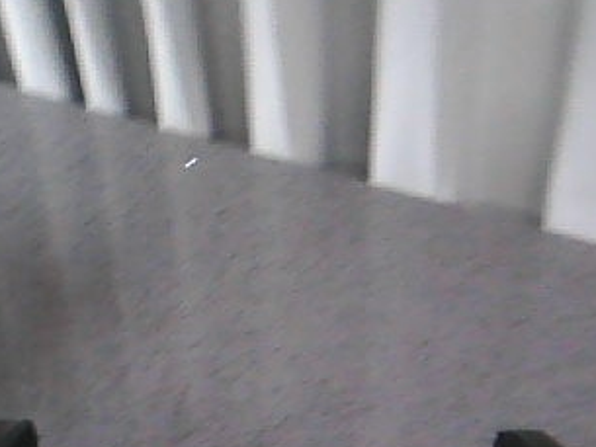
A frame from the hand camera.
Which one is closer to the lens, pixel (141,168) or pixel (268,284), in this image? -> Pixel (268,284)
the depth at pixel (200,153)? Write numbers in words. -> Eighty centimetres
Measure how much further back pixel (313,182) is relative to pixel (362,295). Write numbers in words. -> Eleven centimetres
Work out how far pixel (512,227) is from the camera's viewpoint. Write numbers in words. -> Seventy-two centimetres
